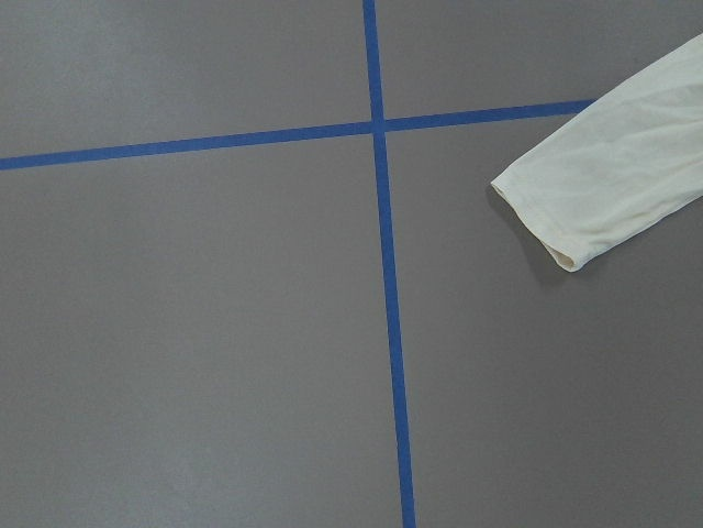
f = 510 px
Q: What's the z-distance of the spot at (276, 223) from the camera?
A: The camera is 420 mm from the spot at (276, 223).
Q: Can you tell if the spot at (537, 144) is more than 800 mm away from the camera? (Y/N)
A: N
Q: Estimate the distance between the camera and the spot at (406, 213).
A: It's 412 mm away.
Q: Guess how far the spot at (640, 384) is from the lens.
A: About 392 mm.
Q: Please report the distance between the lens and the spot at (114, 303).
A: Estimated at 429 mm.
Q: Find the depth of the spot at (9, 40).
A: Its depth is about 444 mm.
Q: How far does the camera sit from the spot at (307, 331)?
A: 415 mm.
